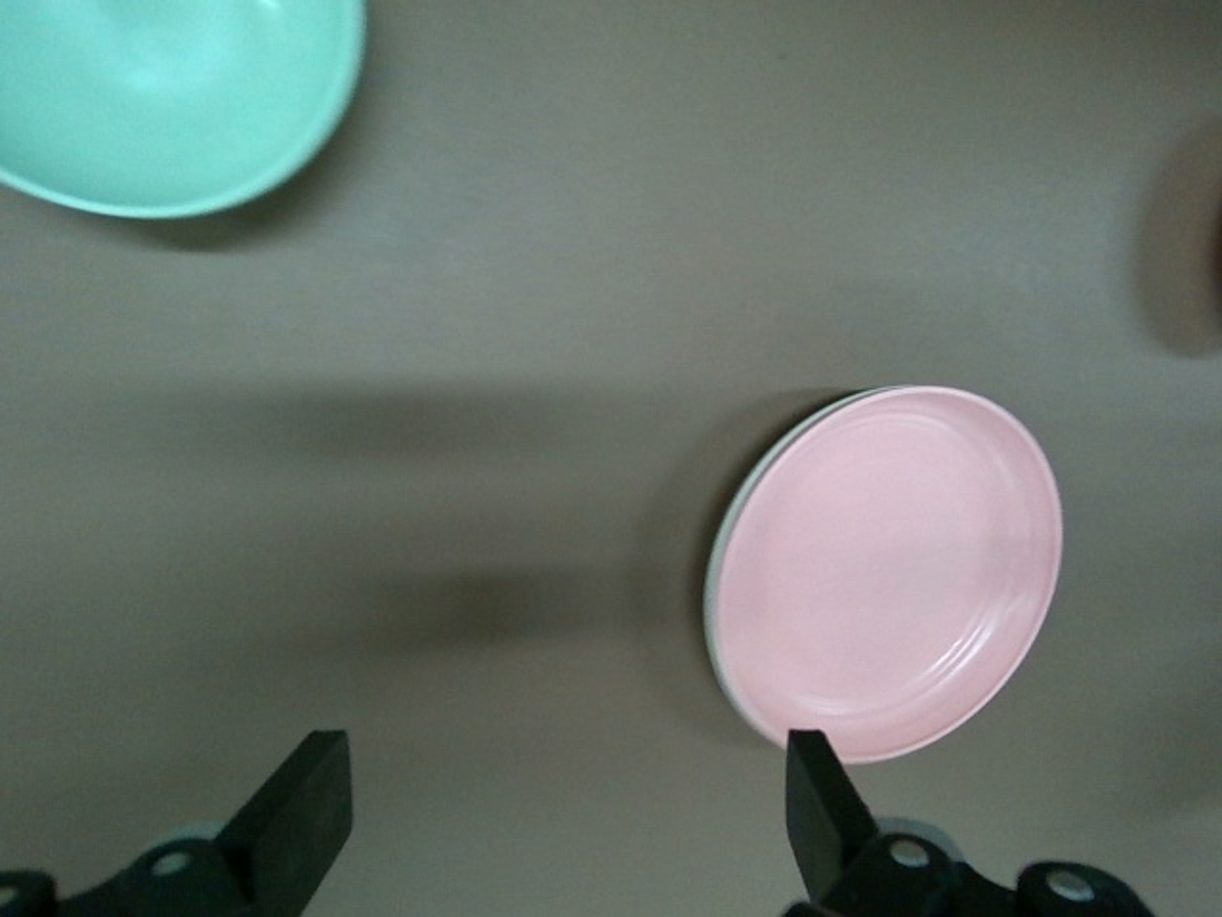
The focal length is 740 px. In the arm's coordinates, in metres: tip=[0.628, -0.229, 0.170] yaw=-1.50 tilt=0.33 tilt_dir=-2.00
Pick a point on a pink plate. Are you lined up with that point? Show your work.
Pink plate: at (888, 564)
Going straight down, the gripper lands at: (477, 515)
Error right in the picture ≈ 0.211 m
Error up in the picture ≈ -0.047 m
Picture right, in the arm's axes = (cos(yaw), sin(yaw)) = (cos(-1.50), sin(-1.50)) = (0.071, -0.997)
Picture up, in the arm's axes = (-sin(yaw), cos(yaw)) = (0.997, 0.071)
Move = error right × picture right + error up × picture up = 0.211 × (0.071, -0.997) + (-0.047) × (0.997, 0.071) = (-0.032, -0.214) m
New position = tip + move = (0.628, -0.229) + (-0.032, -0.214) = (0.596, -0.443) m
Distance to move = √((-0.032)² + (-0.214)²) = 0.216 m
Lined up (within 0.02 m)? 0.216 ≥ 0.02, so no
